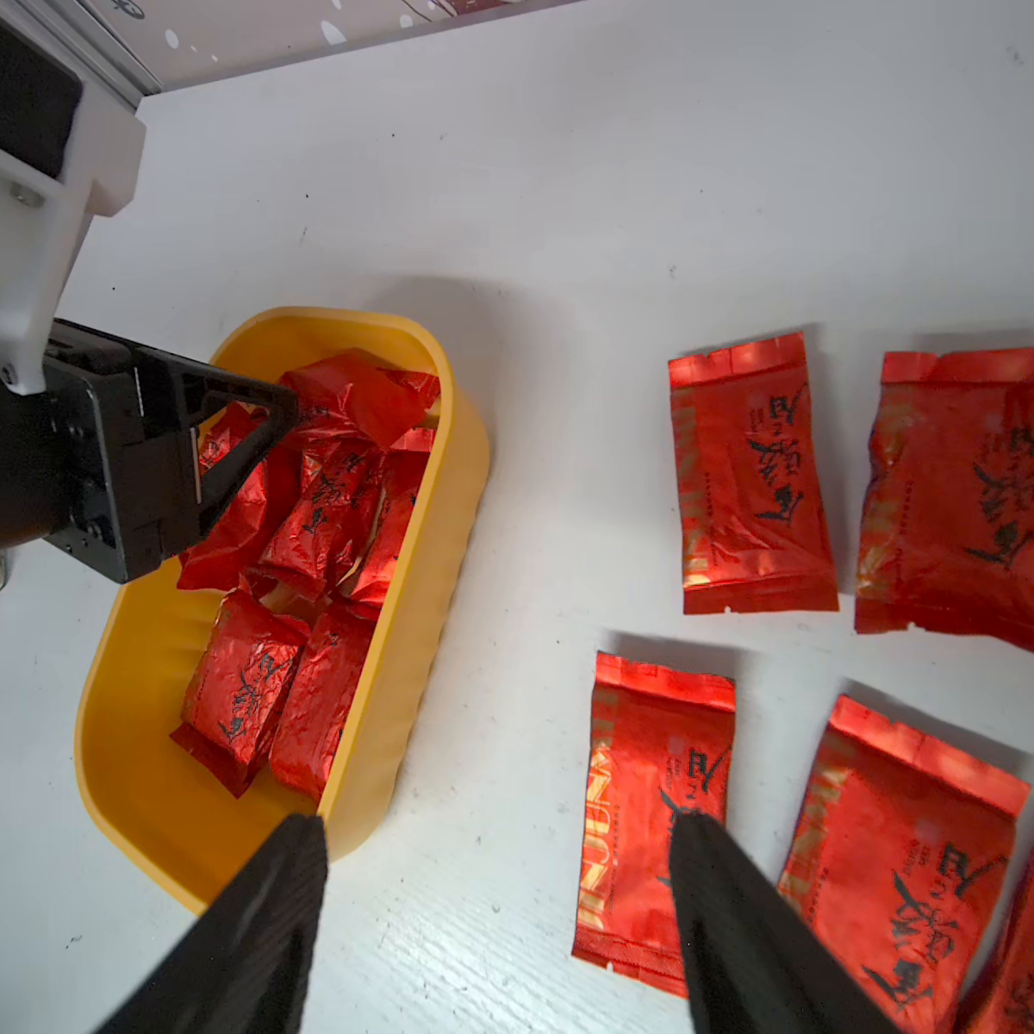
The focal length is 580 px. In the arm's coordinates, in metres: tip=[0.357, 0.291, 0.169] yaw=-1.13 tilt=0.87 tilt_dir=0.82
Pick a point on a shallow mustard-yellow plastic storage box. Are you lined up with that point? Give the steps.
Shallow mustard-yellow plastic storage box: pixel (158, 802)
Going straight down, the gripper lands at: (646, 775)
Error right in the image ≈ -0.218 m
Error up in the image ≈ -0.017 m
Image right, in the arm's axes = (cos(yaw), sin(yaw)) = (cos(-1.13), sin(-1.13)) = (0.427, -0.904)
Image up, in the arm's axes = (-sin(yaw), cos(yaw)) = (0.904, 0.427)
Move = error right × image right + error up × image up = -0.218 × (0.427, -0.904) + (-0.017) × (0.904, 0.427) = (-0.108, 0.190) m
New position = tip + move = (0.357, 0.291) + (-0.108, 0.190) = (0.249, 0.481) m
Length of the move = √((-0.108)² + 0.190²) = 0.219 m
Lined up (within 0.02 m)? 0.219 ≥ 0.02, so no
